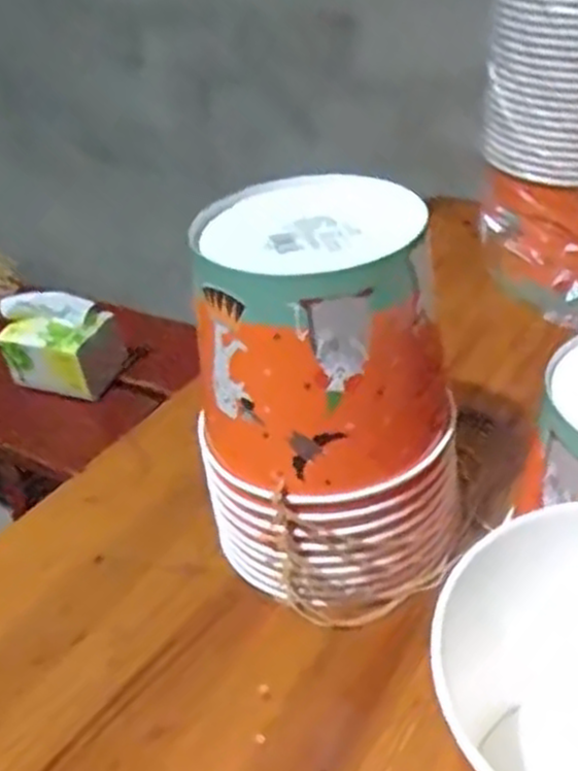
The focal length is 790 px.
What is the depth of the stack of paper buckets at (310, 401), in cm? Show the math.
Edge pixels: (312, 174), (343, 625)
Real size: about 27.9 cm
Size in the image = sqrt((343 - 312)^2 + (625 - 174)^2) = 452 px
Distance from the camera = focal length * real size / size in the image = 790 * 27.9 / 452 = 48.8 cm
